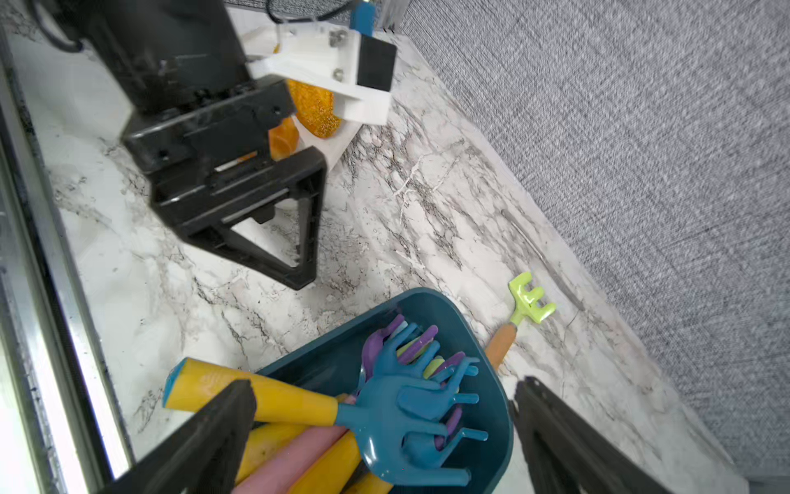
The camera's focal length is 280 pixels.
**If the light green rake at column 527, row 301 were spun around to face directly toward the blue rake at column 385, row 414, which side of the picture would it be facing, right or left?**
left

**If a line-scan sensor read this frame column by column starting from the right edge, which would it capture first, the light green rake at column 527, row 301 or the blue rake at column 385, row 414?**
the light green rake

